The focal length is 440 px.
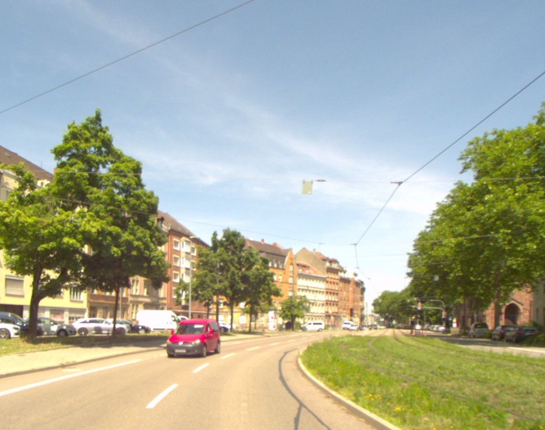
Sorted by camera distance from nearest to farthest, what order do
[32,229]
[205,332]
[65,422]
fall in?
1. [65,422]
2. [32,229]
3. [205,332]

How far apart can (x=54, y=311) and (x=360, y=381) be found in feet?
134

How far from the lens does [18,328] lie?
21153mm

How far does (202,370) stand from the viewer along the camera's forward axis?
13.4 metres

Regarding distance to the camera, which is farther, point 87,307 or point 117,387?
point 87,307

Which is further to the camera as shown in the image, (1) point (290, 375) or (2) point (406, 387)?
(1) point (290, 375)

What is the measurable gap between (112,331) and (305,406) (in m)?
27.6

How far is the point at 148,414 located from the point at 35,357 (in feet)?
38.1

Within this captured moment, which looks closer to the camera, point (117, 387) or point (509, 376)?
point (117, 387)

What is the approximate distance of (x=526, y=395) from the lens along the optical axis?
974 cm

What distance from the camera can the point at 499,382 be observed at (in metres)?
11.4

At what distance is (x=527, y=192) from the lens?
119 feet

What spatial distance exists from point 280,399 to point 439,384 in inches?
165

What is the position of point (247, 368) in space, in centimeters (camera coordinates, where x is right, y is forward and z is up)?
(-87, 1453, -521)

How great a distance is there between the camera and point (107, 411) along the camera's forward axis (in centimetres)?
715

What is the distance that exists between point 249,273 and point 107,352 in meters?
27.6

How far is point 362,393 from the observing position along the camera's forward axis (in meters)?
9.16

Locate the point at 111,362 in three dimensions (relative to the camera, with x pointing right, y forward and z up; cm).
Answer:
(-687, 1693, -606)

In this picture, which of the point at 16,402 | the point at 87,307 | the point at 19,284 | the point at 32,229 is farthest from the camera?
the point at 87,307

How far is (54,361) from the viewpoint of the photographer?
48.9 ft

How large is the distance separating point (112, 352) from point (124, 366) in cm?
520

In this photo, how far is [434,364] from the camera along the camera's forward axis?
15.6 m

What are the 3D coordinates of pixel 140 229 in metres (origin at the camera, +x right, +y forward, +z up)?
(-7.33, 23.62, -0.65)
